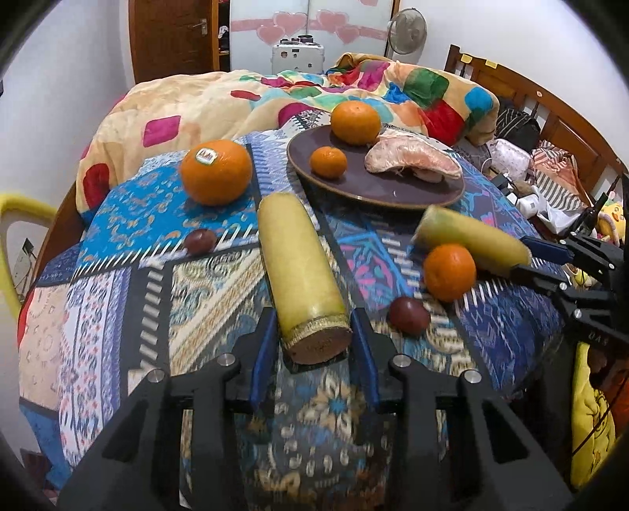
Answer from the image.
How much farther from the viewer is the surface at 412,146 than the surface at 312,421?
Options: 5.6 cm | 12.3 cm
Answer: 12.3 cm
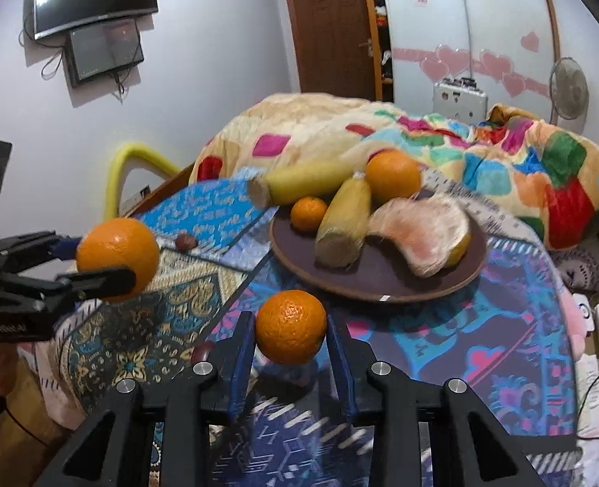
How much farther from the viewer is the surface at 344,278 than the surface at 280,353?
Options: 5.0 cm | 7.6 cm | 11.7 cm | 18.0 cm
Answer: 7.6 cm
